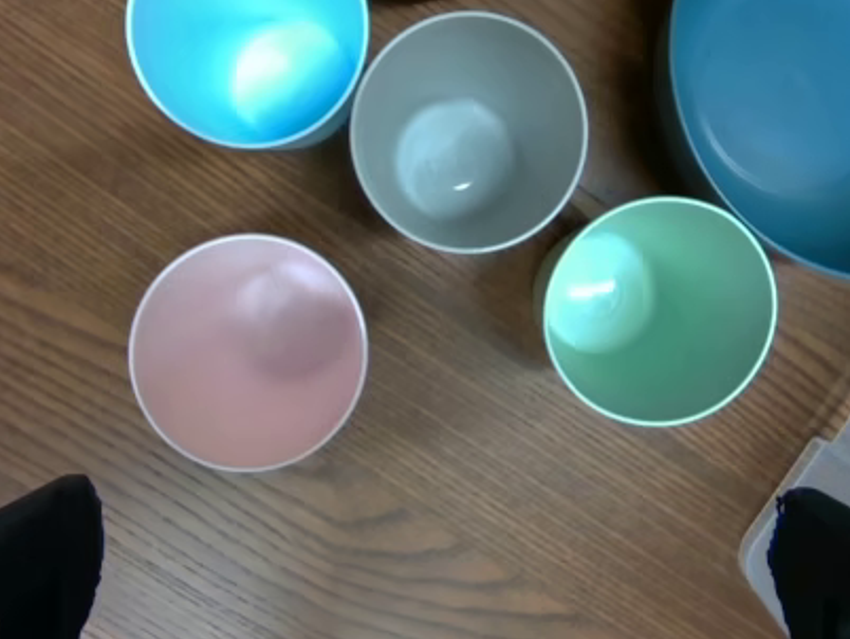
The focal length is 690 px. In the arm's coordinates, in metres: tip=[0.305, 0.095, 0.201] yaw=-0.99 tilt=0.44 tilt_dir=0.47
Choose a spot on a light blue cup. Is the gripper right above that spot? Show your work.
Light blue cup: pixel (250, 13)
Spot straight below the gripper: (416, 334)
Offset right in the image: about -0.069 m
Offset up in the image: about 0.133 m
Image right, in the arm's axes = (cos(yaw), sin(yaw)) = (cos(-0.99), sin(-0.99)) = (0.549, -0.836)
Image up, in the arm's axes = (-sin(yaw), cos(yaw)) = (0.836, 0.549)
Move = offset right * image right + offset up * image up = -0.069 * (0.549, -0.836) + 0.133 * (0.836, 0.549) = (0.073, 0.131) m
Goal = tip + move = (0.305, 0.095) + (0.073, 0.131) = (0.378, 0.226) m
Length of the move = sqrt(0.073^2 + 0.131^2) = 0.150 m
Lined up (within 0.02 m)? 0.150 >= 0.02, so no
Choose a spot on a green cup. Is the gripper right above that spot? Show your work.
Green cup: pixel (654, 290)
Spot straight below the gripper: (416, 334)
Offset right in the image: about 0.105 m
Offset up in the image: about 0.020 m
Image right, in the arm's axes = (cos(yaw), sin(yaw)) = (cos(-0.99), sin(-0.99)) = (0.549, -0.836)
Image up, in the arm's axes = (-sin(yaw), cos(yaw)) = (0.836, 0.549)
Move = offset right * image right + offset up * image up = 0.105 * (0.549, -0.836) + 0.020 * (0.836, 0.549) = (0.074, -0.077) m
Goal = tip + move = (0.305, 0.095) + (0.074, -0.077) = (0.379, 0.018) m
Length of the move = sqrt(0.074^2 + (-0.077)^2) = 0.107 m
Lined up (within 0.02 m)? 0.107 >= 0.02, so no
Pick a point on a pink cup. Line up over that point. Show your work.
Pink cup: pixel (250, 343)
Spot straight below the gripper: (416, 334)
Offset right in the image: about -0.072 m
Offset up in the image: about -0.003 m
Image right, in the arm's axes = (cos(yaw), sin(yaw)) = (cos(-0.99), sin(-0.99)) = (0.549, -0.836)
Image up, in the arm's axes = (-sin(yaw), cos(yaw)) = (0.836, 0.549)
Move = offset right * image right + offset up * image up = -0.072 * (0.549, -0.836) + (-0.003) * (0.836, 0.549) = (-0.042, 0.059) m
Goal = tip + move = (0.305, 0.095) + (-0.042, 0.059) = (0.263, 0.154) m
Length of the move = sqrt((-0.042)^2 + 0.059^2) = 0.072 m
Lined up before moving (within 0.02 m)? 0.072 >= 0.02, so no
